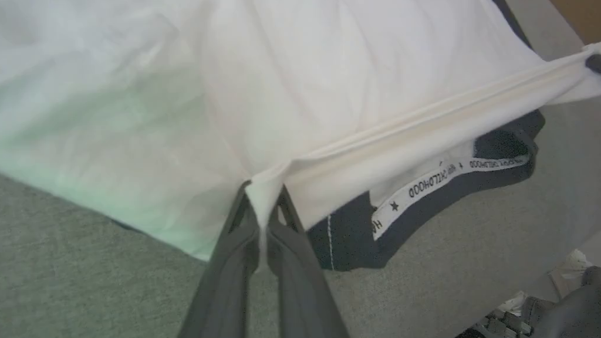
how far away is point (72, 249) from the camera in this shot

98 mm

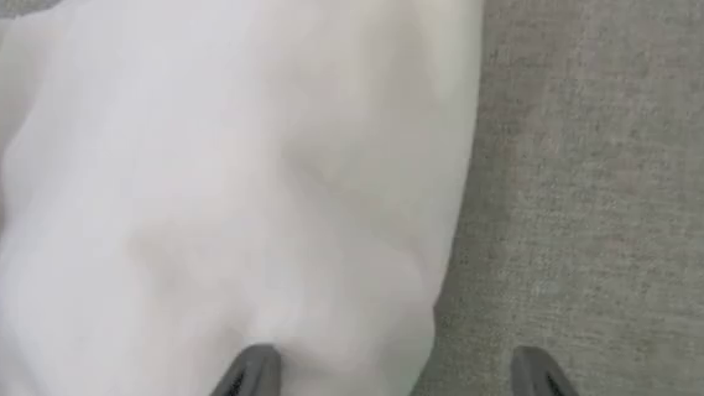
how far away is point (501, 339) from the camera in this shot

136 mm

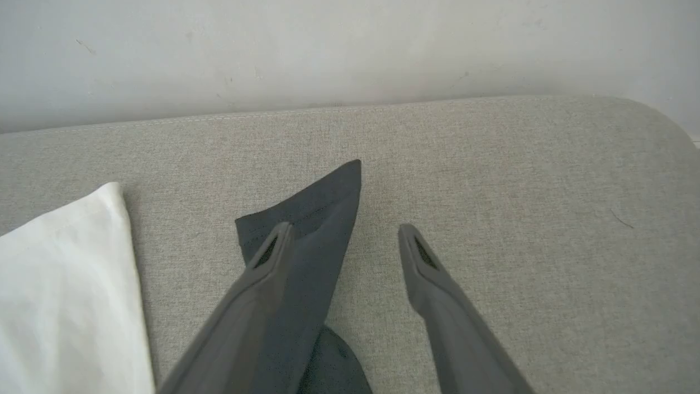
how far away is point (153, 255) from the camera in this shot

186 mm

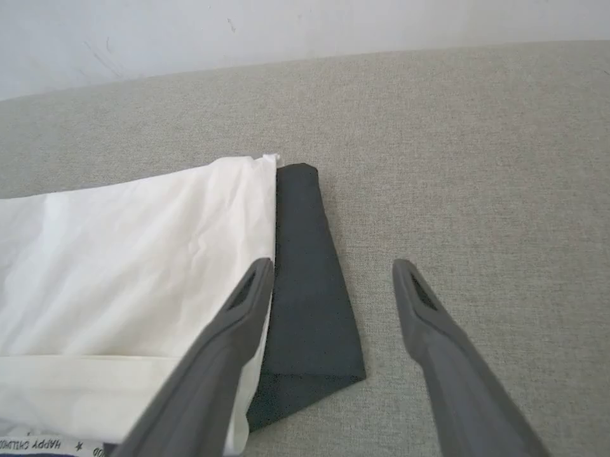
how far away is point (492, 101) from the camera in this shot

266 mm

